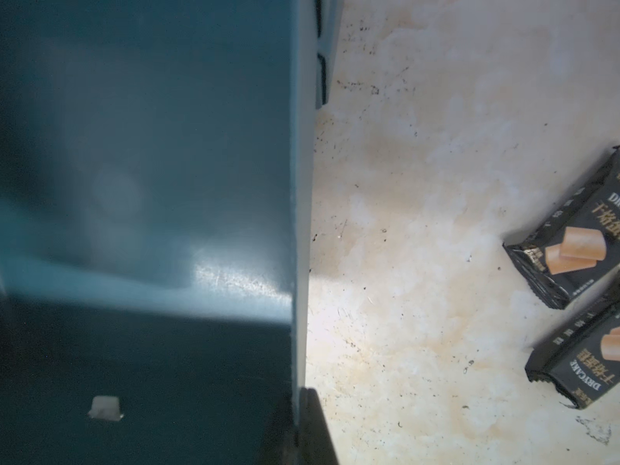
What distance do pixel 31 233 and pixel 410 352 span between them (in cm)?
25.3

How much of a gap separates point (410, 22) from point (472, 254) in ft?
0.47

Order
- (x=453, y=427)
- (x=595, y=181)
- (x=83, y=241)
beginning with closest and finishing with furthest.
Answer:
(x=83, y=241)
(x=595, y=181)
(x=453, y=427)

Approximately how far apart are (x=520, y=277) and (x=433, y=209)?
74 millimetres

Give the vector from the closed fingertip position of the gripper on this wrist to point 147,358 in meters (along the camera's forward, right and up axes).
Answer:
(0.047, -0.092, -0.012)

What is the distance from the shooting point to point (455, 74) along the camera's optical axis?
0.546 feet

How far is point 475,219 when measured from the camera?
0.18 m

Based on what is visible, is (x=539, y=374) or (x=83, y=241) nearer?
(x=83, y=241)

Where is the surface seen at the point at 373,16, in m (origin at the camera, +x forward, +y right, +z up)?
(0.165, 0.038, 0.122)

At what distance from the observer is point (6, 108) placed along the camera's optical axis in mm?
120

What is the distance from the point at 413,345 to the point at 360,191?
11.6 centimetres

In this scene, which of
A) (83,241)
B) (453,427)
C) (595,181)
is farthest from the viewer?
(453,427)

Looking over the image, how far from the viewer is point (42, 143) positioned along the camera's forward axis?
4.98 inches

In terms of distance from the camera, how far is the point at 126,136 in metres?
0.13

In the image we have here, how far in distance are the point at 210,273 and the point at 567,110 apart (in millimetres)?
225

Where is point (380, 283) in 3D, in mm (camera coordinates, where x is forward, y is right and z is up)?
(194, 51, -35)

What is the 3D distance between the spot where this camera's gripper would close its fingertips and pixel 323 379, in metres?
0.14

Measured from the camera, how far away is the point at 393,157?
17.8cm

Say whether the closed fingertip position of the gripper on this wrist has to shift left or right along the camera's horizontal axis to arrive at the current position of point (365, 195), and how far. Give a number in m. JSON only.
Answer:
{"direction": "right", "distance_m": 0.038}

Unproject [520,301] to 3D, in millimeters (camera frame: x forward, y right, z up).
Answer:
(187, 145, -45)

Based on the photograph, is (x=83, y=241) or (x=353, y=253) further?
(x=353, y=253)

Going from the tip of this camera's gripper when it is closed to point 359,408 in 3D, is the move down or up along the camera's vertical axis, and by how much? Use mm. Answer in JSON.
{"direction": "down", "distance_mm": 82}

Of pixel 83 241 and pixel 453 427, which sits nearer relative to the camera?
pixel 83 241

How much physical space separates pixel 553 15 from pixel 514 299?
0.524 feet

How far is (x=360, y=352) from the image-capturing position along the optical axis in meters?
0.20

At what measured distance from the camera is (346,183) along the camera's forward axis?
0.603 ft

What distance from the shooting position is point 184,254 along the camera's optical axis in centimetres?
13.6
